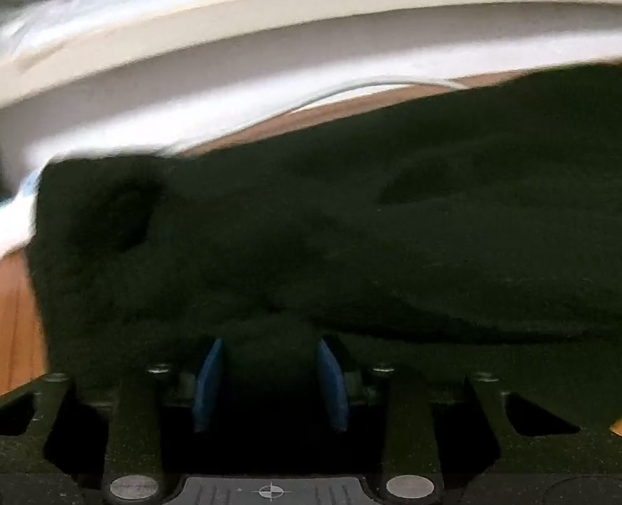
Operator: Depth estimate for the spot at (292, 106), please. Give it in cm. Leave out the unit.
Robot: 36.9
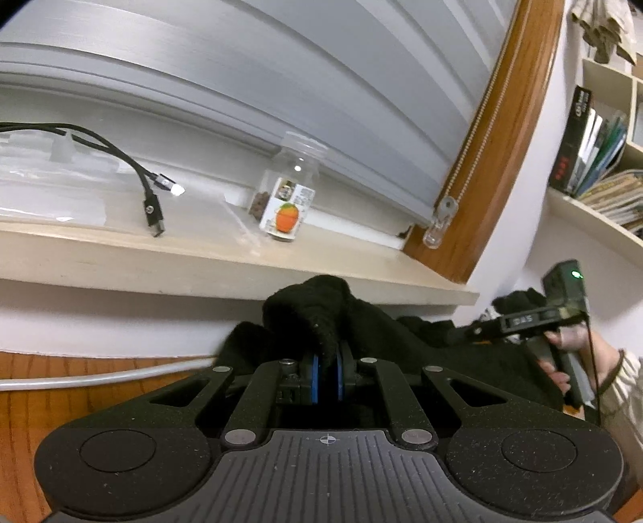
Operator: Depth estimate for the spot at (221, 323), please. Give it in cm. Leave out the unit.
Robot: 24.0
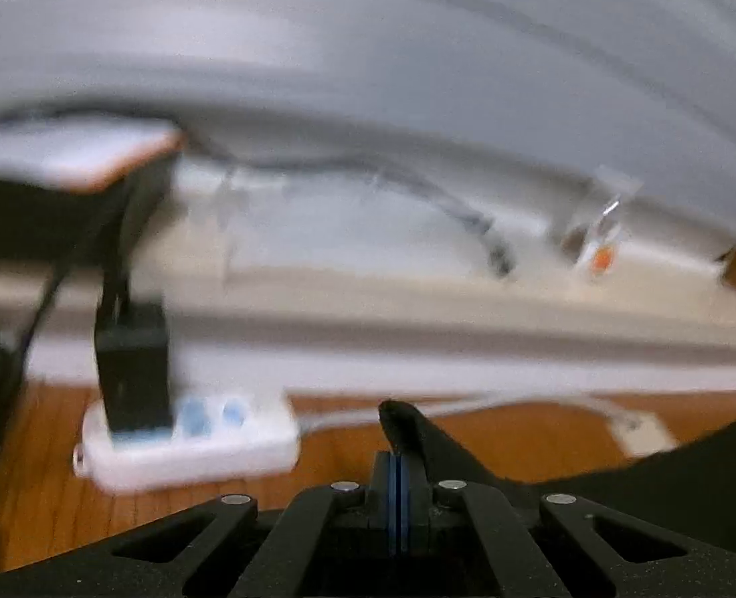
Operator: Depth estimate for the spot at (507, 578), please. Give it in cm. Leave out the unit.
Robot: 5.9
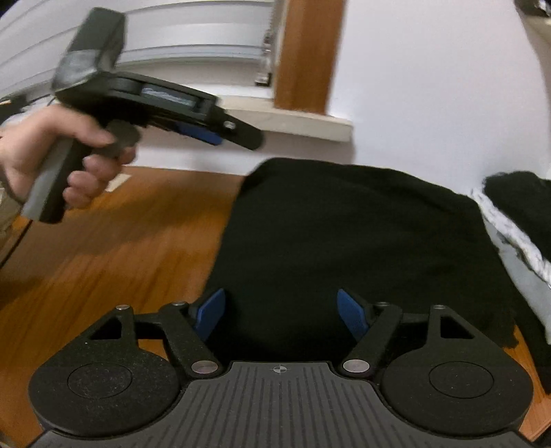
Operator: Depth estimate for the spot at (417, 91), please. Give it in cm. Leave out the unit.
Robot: 32.2
